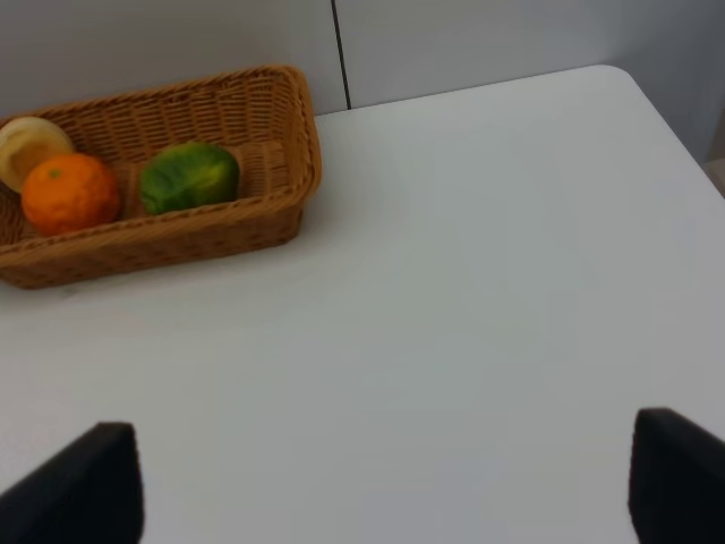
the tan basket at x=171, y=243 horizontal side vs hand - left
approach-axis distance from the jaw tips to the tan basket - 393mm
